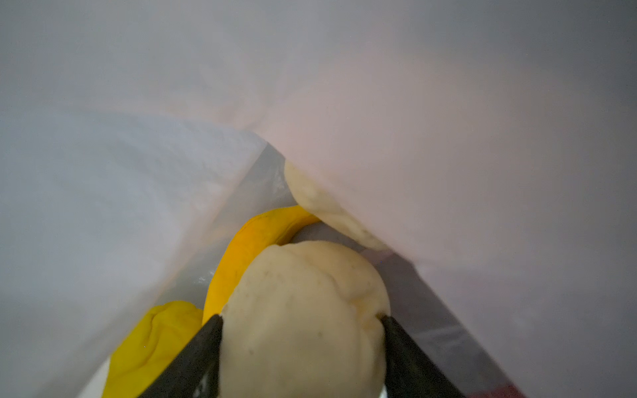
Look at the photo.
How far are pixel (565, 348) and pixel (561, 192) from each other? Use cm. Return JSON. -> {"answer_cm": 5.3}
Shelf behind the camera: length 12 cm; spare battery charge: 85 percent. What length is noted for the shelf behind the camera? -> The shelf's length is noted as 12 cm.
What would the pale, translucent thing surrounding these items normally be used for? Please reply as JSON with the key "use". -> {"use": "holding and carrying items"}
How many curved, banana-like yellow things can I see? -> Just one
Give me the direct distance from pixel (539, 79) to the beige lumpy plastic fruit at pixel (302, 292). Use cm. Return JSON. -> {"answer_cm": 12.7}
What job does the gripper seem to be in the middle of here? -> Moving a beige lumpy object into or out of a bag
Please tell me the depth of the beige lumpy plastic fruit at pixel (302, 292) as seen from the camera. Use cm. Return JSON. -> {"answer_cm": 7.5}
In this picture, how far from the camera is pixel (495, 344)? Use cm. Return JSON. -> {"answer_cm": 8.8}
